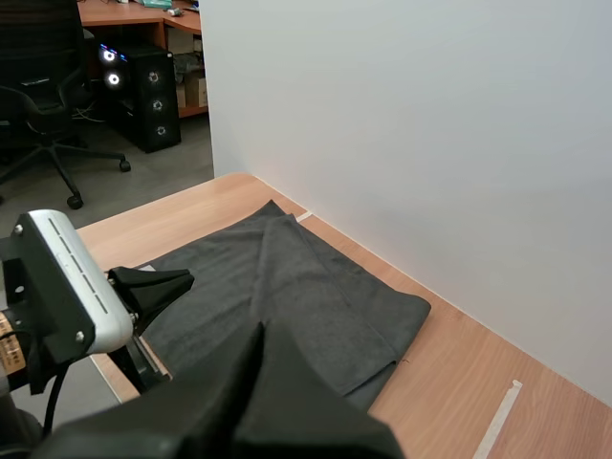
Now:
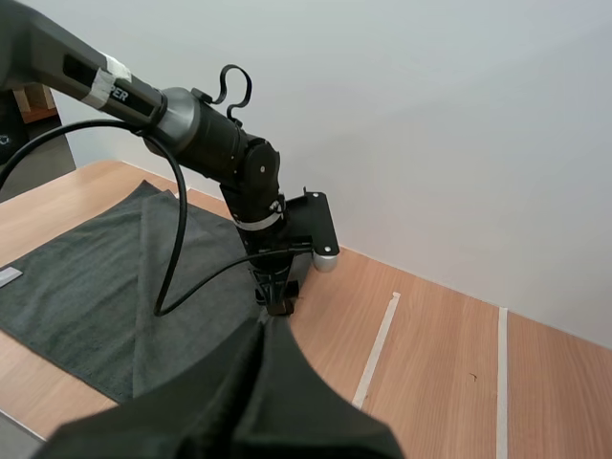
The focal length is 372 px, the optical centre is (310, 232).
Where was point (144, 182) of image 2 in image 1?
[271, 201]
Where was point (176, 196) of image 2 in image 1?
[297, 221]
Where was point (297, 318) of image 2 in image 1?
[399, 384]
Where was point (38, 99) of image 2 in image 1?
[193, 99]
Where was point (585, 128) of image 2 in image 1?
out of view
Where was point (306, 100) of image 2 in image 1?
[453, 153]
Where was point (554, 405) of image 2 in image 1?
out of view
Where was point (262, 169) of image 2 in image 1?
moved
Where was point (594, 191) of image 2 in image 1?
out of view
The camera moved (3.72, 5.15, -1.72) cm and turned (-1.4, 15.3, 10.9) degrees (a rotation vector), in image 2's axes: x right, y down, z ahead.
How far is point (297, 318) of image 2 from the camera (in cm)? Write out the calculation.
Same point in image 1: (399, 384)
Lens distortion: small
With the camera's turn undone = (399, 384) rotated by (1.4, -15.3, -10.9) degrees = (323, 359)
Parallax in y = 359 - 318 = 41 px
Pixels from centre = 359 - 232 = 127 px
Depth = (focal length * move down - pixels from centre * move ahead) / parallax = (372 * 5.15 - 127 * (-1.72)) / 41 = (1915.8 - (-218.44)) / 41 = 2134.24 / 41 = 52.1 cm
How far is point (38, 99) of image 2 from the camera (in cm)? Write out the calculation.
Same point in image 1: (193, 99)
Lens distortion: small
With the camera's turn undone = (193, 99) rotated by (1.4, -15.3, -10.9) degrees = (40, 107)
Parallax in y = 107 - 99 = 8 px, too small to triangulate
Depth ~ 223.1 cm
